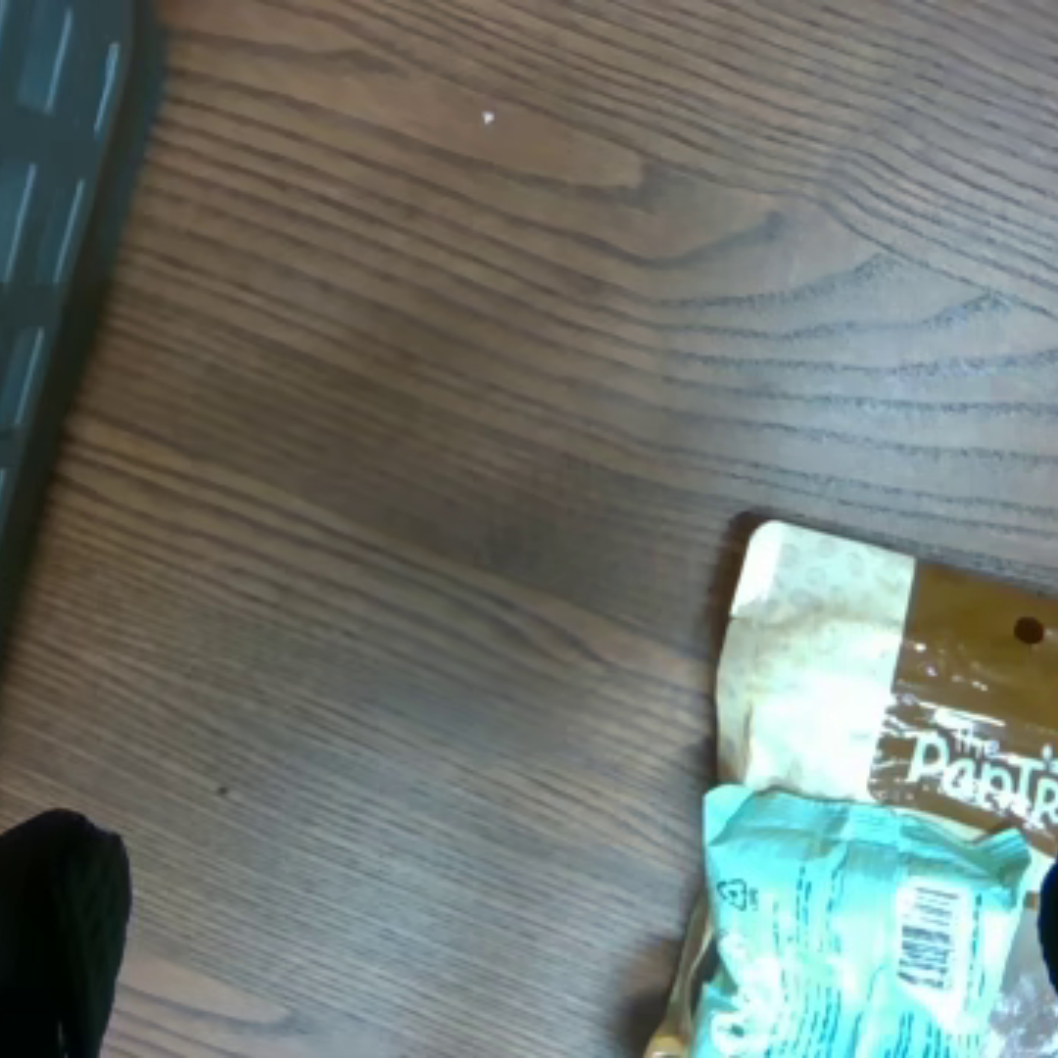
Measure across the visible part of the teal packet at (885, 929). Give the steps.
Actual size ~ 7.3 cm
Endpoints: (716, 921), (1012, 935)
Size in pixels = sqrt((1012 - 716)**2 + (935 - 921)**2) = 296 px
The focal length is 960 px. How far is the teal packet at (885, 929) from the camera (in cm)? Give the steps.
Depth = focal length * actual size / size in pixels = 960 * 7.3 / 296 = 23.7 cm
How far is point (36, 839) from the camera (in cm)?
8.6
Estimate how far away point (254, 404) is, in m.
0.273
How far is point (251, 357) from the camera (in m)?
0.271
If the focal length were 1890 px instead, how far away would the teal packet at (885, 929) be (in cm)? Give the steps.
Depth = focal length * actual size / size in pixels = 1890 * 7.3 / 296 = 46.6 cm
